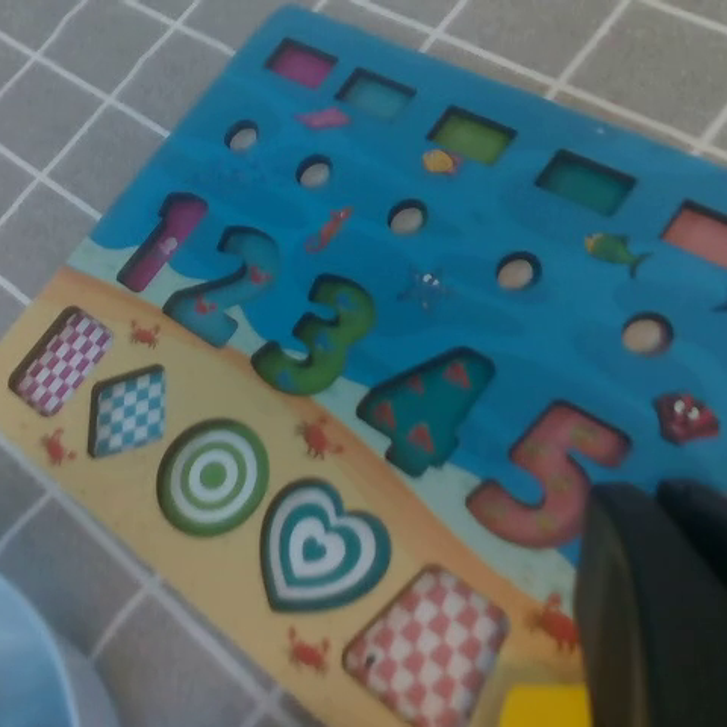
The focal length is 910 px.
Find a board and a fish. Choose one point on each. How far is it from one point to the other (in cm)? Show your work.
Board: pixel (402, 303), depth ≈ 26.8 cm
Fish: pixel (611, 249), depth ≈ 25.3 cm
Offset in the image plane ≈ 5.7 cm
Depth offset = 26.8 - 25.3 = 1.5 cm
Distance = sqrt(offset in the image plane^2 + depth offset^2) = sqrt(5.7^2 + 1.5^2) = 5.9 cm
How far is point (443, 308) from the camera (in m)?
0.262
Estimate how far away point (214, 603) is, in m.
0.251
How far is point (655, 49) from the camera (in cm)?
28.3
